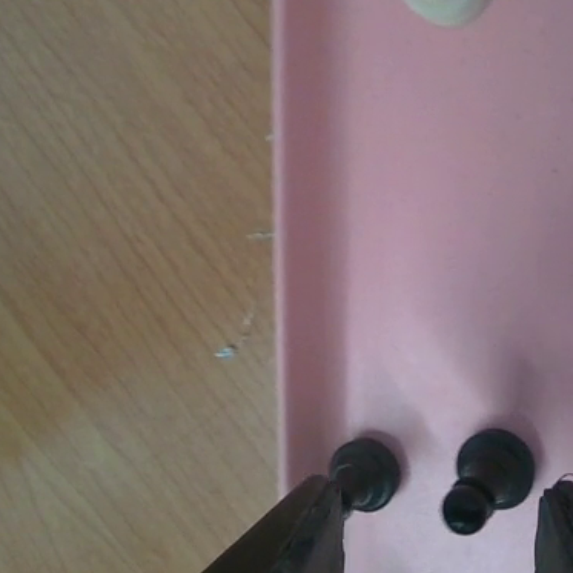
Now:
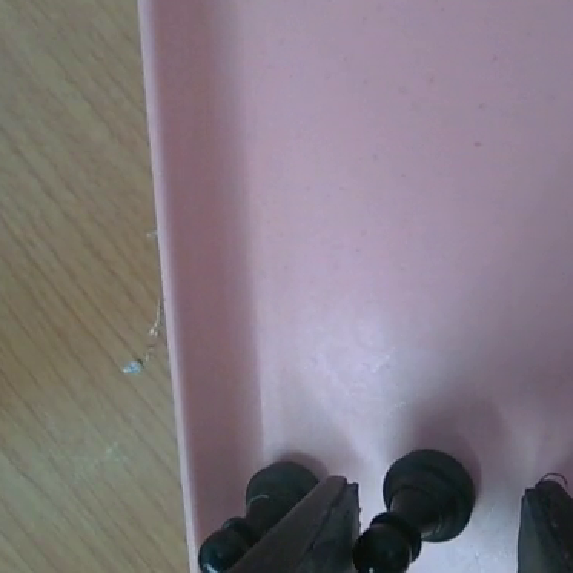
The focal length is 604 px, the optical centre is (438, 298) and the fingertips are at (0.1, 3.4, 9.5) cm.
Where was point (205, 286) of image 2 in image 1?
[307, 282]
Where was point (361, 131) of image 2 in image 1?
[454, 156]
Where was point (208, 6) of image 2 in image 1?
[325, 47]
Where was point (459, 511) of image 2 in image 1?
[523, 482]
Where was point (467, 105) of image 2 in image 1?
[547, 137]
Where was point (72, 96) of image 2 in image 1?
[190, 114]
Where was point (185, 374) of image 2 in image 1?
[287, 356]
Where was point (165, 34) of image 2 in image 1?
[291, 70]
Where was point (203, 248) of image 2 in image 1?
[308, 249]
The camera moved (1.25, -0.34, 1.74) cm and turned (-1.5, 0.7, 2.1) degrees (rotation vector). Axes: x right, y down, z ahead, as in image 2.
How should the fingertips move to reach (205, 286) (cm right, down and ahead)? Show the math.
In image 1: (307, 282)
Lens distortion: small
With the camera's turn undone = (307, 282) rotated by (1.5, -0.7, -2.1) degrees = (298, 271)
Shift in x = 298 - 205 = 93 px
Pixels from centre = 298 - 438 = -140 px
Depth = (focal length * move right - pixels from centre * move ahead) / shift = (604 * 1.25 - (-140) * 1.74) / 93 = (755 - (-243.6)) / 93 = 998.6 / 93 = 10.7 cm
Right of the camera = (x - centre x) * depth / focal length = (205 - 438) * 10.7 / 604 = -4.1 cm
Down from the camera = (y - centre y) * depth / focal length = (286 - 298) * 10.7 / 604 = -0.2 cm
From the fingertips = (right, down, depth) - fingertips = (-4.1, -0.2, 10.7) - (0.1, 3.4, 9.5) = (-4.2, -3.6, 1.2) cm
If I closed now, would that point be between the fingertips? no
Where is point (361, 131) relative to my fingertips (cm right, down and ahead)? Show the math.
In image 1: (454, 156)
Lens distortion: small
With the camera's turn undone = (454, 156) rotated by (1.5, -0.7, -2.1) degrees = (441, 139)
Shift in x = 441 - 361 = 80 px
Pixels from centre = 441 - 438 = 3 px
Depth = (focal length * move right - pixels from centre * move ahead) / shift = (604 * 1.25 - 3 * 1.74) / 80 = (755 - 5.22) / 80 = 749.78 / 80 = 9.4 cm
Right of the camera = (x - centre x) * depth / focal length = (361 - 438) * 9.4 / 604 = -1.2 cm
Down from the camera = (y - centre y) * depth / focal length = (131 - 298) * 9.4 / 604 = -2.6 cm
From the fingertips = (right, down, depth) - fingertips = (-1.2, -2.6, 9.4) - (0.1, 3.4, 9.5) = (-1.3, -6.0, -0.1) cm
If I closed now, would that point be between the fingertips? no
